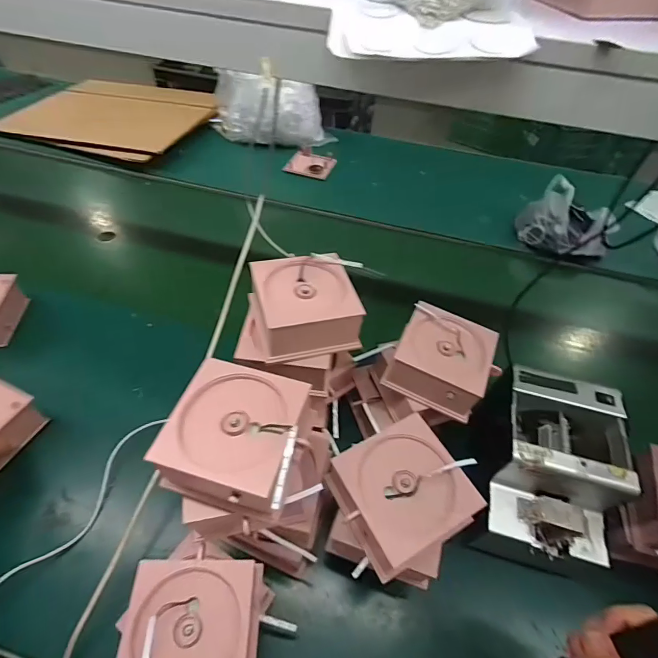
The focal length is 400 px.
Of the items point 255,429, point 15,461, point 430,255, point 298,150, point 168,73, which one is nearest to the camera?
point 255,429

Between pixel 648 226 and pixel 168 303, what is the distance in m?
1.053

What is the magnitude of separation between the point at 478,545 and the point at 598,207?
71.3 centimetres

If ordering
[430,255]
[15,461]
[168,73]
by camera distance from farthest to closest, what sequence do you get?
[168,73] > [430,255] > [15,461]

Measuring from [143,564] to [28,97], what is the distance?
1336 mm

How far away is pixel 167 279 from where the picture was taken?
74.2cm

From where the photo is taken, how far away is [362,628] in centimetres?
43.6

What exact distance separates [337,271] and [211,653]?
0.372m

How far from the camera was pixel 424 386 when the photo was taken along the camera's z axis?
46.3 cm

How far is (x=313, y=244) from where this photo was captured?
1063 millimetres

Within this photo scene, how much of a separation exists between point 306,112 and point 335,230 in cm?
31.6

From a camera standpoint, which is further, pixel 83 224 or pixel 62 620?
pixel 83 224

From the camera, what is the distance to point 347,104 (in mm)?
1127

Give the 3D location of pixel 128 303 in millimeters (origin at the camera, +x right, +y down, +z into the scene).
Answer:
(-342, -43, 685)

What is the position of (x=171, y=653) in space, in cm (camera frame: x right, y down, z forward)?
(-12.9, 26.6, 32.9)

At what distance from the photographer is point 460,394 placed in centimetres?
43.9

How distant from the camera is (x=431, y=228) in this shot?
93.4cm

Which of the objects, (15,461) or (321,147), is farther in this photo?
(321,147)

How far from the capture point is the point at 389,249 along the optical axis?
98.7cm

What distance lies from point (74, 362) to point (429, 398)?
1.765ft

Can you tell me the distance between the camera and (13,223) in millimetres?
1120

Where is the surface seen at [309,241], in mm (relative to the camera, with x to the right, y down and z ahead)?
(-51, -233, 1063)

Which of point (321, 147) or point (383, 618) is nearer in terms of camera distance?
point (383, 618)
